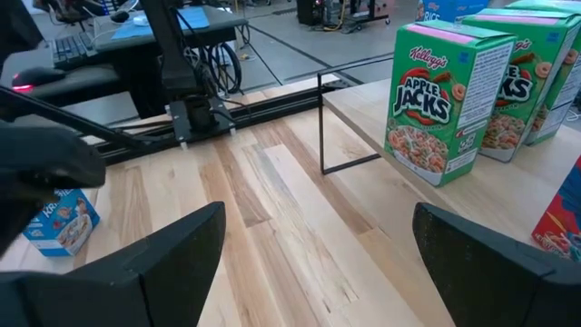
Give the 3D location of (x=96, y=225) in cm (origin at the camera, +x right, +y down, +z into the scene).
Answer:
(-31.7, 9.6, 46.5)

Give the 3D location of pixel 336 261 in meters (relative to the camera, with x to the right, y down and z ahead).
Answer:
(0.054, 0.124, 0.380)

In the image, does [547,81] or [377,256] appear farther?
[377,256]

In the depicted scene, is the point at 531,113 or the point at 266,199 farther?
the point at 266,199

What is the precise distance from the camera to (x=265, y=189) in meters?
0.50

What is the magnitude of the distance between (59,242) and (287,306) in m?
0.32

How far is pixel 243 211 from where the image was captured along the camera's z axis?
0.47m

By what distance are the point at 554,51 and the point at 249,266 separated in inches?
14.69

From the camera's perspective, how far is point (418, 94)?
9.45 inches

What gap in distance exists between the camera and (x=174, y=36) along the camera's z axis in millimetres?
516

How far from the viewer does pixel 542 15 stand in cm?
22.2

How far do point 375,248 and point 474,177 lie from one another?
169mm

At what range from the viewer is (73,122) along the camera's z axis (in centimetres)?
53.1

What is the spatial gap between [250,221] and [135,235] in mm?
174

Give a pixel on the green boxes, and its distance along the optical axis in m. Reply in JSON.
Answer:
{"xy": [436, 108], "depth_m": 0.229}

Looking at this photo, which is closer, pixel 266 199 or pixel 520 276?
pixel 520 276

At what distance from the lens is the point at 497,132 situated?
0.27m

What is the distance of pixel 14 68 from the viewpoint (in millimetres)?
1032
